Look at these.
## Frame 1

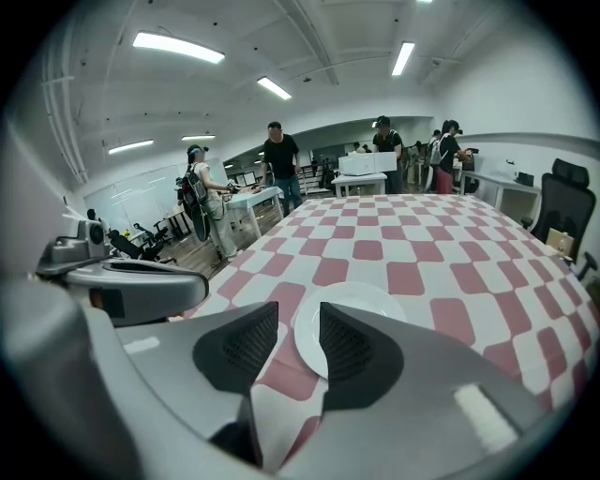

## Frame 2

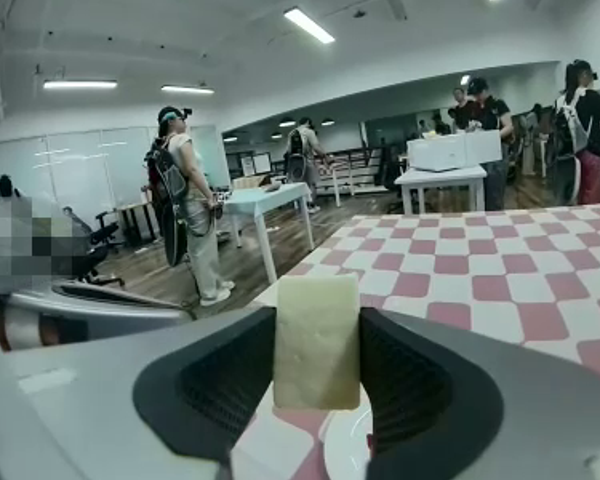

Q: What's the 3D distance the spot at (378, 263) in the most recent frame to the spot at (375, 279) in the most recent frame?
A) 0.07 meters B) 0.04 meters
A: A
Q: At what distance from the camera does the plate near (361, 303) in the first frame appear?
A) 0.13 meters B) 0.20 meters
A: B
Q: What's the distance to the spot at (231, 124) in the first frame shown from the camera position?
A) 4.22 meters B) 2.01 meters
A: A
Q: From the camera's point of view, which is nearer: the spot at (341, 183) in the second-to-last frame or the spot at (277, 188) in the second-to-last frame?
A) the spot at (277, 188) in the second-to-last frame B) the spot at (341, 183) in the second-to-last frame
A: B
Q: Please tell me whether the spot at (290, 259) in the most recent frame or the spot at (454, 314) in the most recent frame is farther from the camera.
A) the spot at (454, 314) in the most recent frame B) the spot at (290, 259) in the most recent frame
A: B
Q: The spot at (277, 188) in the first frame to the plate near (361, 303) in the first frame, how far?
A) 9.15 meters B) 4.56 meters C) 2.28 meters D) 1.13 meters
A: C
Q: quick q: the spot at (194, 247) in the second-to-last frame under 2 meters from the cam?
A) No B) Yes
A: A
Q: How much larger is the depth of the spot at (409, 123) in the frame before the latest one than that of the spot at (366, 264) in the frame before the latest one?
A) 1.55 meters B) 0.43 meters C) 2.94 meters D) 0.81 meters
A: C
